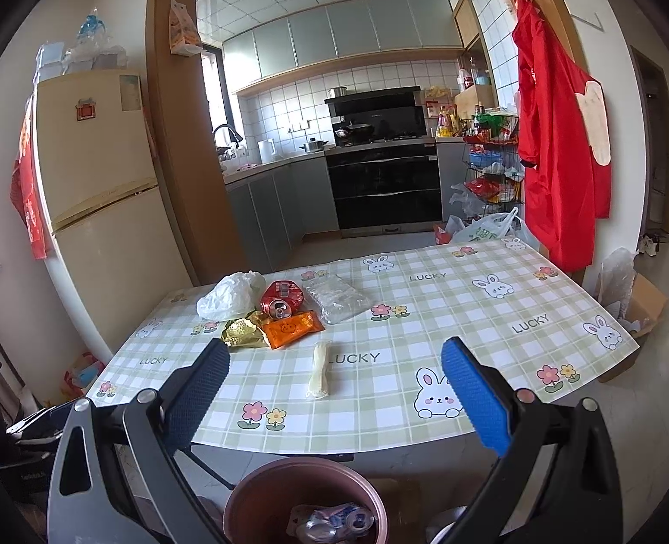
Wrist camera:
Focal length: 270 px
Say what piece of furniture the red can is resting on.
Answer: The red can is resting on the table with the checked cover.
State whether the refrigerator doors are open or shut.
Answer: Shut
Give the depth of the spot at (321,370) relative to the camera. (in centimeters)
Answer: 40.6 cm
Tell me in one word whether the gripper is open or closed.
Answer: Open
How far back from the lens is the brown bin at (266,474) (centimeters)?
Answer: 35.2 cm
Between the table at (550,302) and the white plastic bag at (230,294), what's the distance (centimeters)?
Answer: 69.6 cm
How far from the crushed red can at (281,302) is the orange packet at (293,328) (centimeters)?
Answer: 6.7 cm
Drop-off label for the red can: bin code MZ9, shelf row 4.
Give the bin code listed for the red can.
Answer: The bin code for the red can is MZ9.
